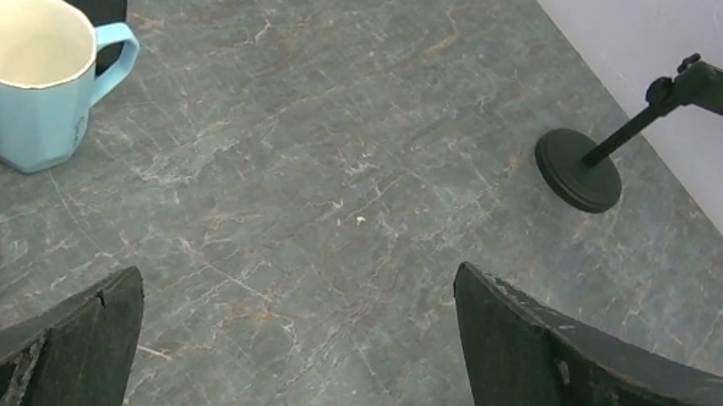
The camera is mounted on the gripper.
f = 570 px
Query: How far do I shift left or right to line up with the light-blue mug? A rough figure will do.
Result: It comes to 19 cm to the left.
